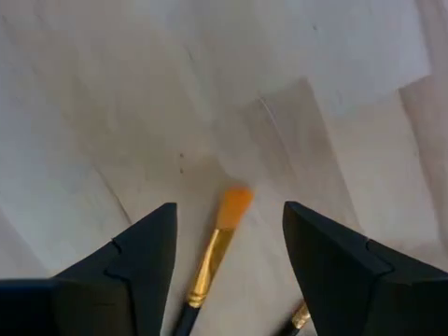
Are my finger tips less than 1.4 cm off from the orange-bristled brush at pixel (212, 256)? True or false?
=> false
